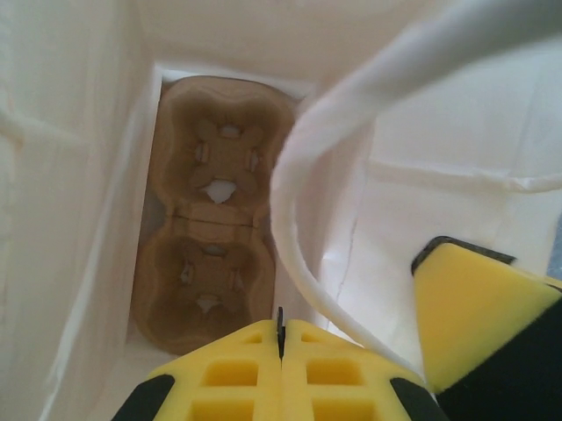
Calculate the distance from pixel 286,381 to pixel 479,324.
[1] 4.1 in
[2] 1.9 in
[3] 1.2 in
[4] 2.8 in

2

please estimate depth for pixel 537,321
[1] 5.9 in
[2] 13.0 in
[3] 2.7 in

3

Pixel 485,273 to pixel 156,379, how far?
[1] 3.0 in
[2] 5.9 in
[3] 11.6 in

1

What is the distance between pixel 252,353 and pixel 465,383, measured point to point?
[1] 8.2 in
[2] 1.9 in
[3] 4.0 in

2

Depth of pixel 156,379 from the viewer?
[1] 2.5 in
[2] 1.2 in
[3] 5.3 in

1

I'd like the distance from the camera to pixel 286,381.
[1] 1.7 in
[2] 2.5 in

2

Depth to pixel 252,353, please.
[1] 1.5 in
[2] 2.9 in

2

Range to pixel 485,273?
[1] 1.3 in
[2] 2.1 in
[3] 3.3 in

3

